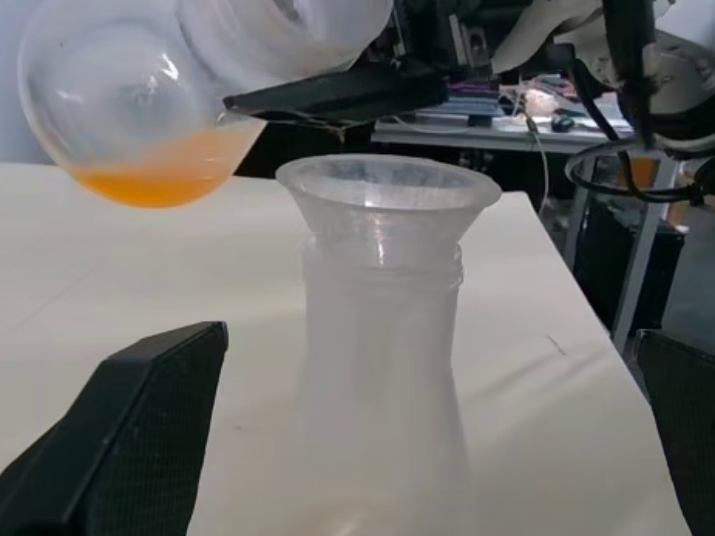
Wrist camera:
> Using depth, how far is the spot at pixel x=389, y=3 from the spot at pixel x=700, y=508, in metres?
Looks like 0.157 m.
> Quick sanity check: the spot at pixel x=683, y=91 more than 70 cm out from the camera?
nope
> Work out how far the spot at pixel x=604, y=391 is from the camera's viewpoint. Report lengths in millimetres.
Roughly 325 mm from the viewpoint.
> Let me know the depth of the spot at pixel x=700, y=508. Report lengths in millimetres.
Estimated at 76 mm.
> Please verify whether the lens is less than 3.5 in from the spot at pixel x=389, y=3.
nope
